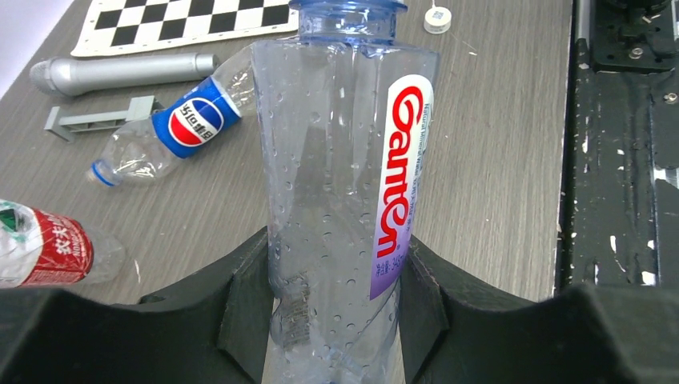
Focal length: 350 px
As the crow flies, the grey cylinder seen at column 120, row 72 to the Pepsi-labelled bottle seen at column 172, row 132 is 15.2 centimetres.
From point column 350, row 310 to the grey bracket seen at column 96, row 119 it is 43.0 centimetres.
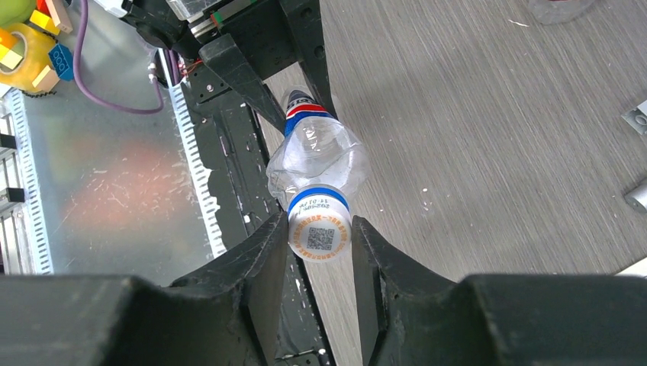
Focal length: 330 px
As the crow flies, point column 564, row 15 to the white bottle cap seen at column 320, row 232 is 44.0 centimetres.
From point column 414, row 87 to point column 590, row 127 it is 20.9 centimetres.
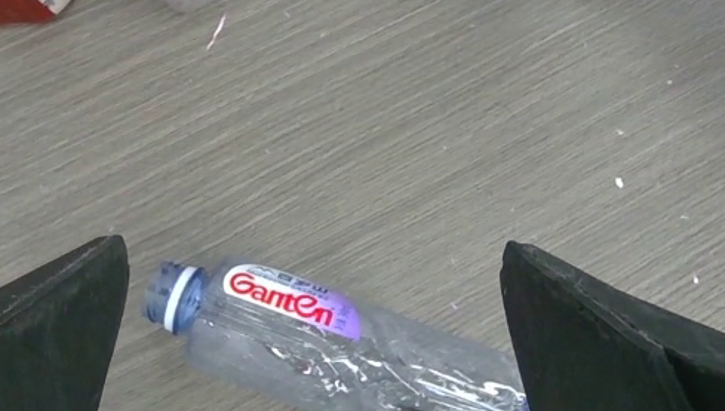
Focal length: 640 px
As the crow flies, point column 92, row 112 to point column 64, row 276 is 26.2 centimetres.
From the Ganten bottle seen at column 349, row 359 to point column 52, row 392 it is 17.5 centimetres.
